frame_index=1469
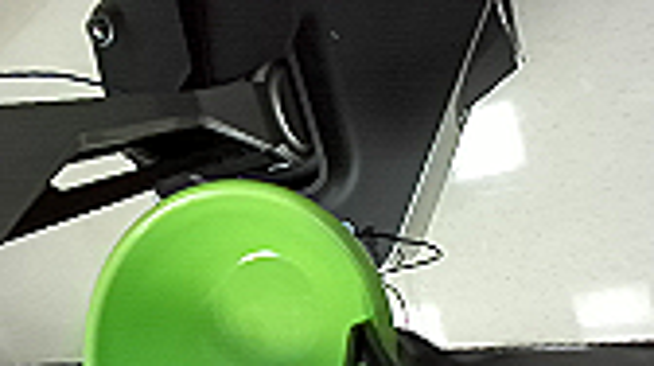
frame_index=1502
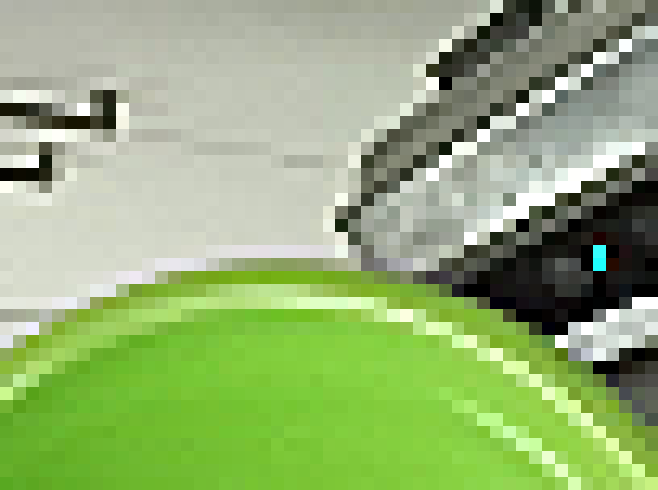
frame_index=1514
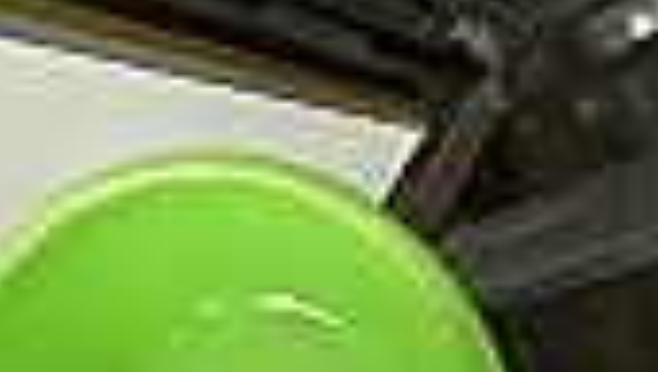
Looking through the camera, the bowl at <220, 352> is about 18.2 centimeters away.
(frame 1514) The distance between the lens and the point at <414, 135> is 73.8 centimeters.
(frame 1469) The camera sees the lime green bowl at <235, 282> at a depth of 18.7 centimeters.
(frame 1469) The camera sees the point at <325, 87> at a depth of 44.1 centimeters.
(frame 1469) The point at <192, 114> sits 32.2 centimeters from the camera.
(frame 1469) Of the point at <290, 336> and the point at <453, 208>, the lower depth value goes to the point at <290, 336>.
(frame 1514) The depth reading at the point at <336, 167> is 77.1 centimeters.
